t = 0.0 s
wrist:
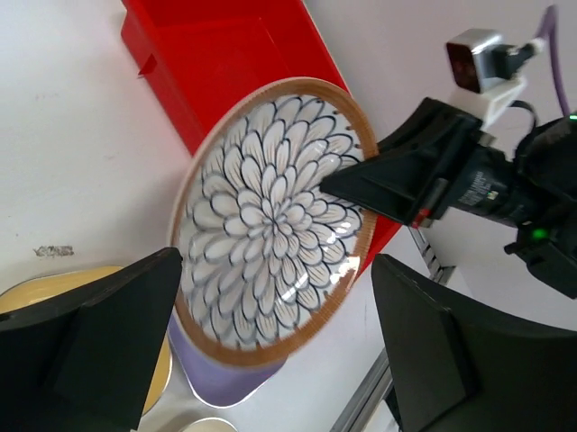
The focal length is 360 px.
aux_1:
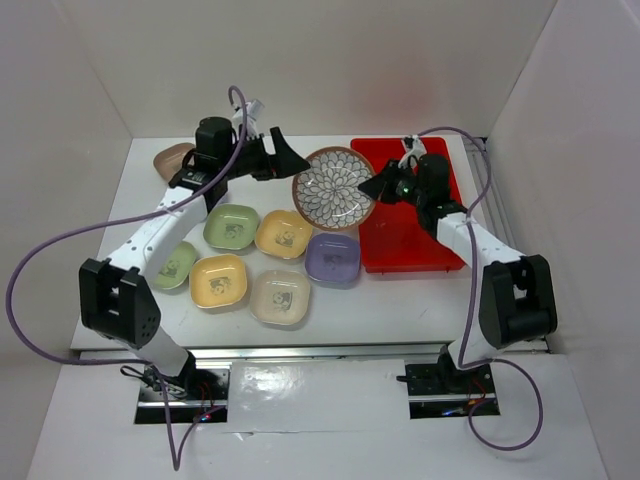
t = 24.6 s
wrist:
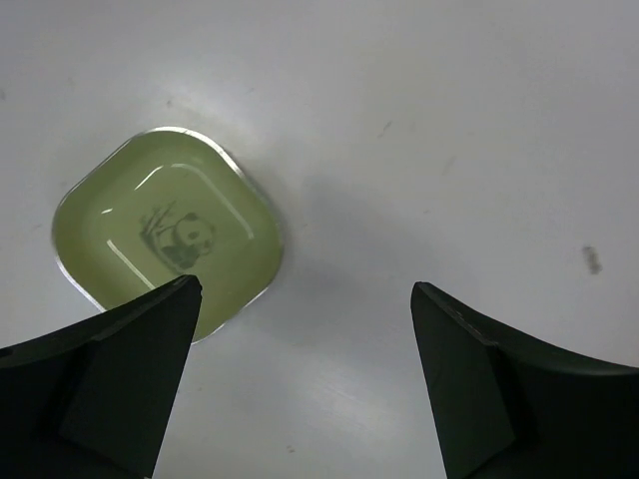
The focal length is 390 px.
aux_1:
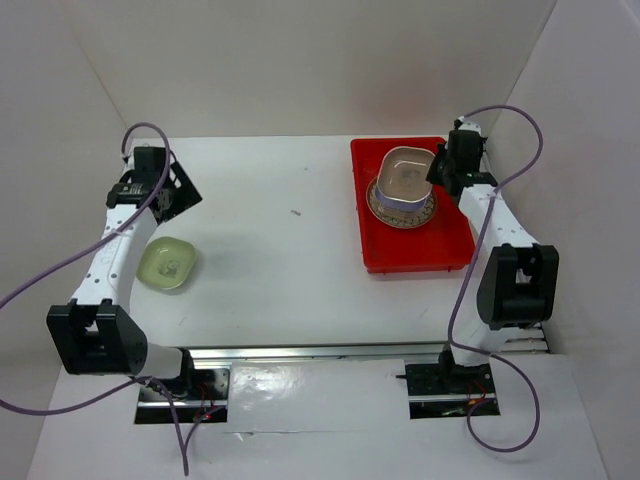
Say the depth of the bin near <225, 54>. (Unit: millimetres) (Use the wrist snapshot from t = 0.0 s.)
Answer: about 525 millimetres
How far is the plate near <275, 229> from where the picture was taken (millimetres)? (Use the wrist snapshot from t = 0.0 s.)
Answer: about 279 millimetres
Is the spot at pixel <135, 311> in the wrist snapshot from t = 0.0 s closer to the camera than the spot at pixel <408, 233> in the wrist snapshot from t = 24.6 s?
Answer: yep
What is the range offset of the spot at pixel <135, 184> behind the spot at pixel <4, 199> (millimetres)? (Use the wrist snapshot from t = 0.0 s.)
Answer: about 79 millimetres
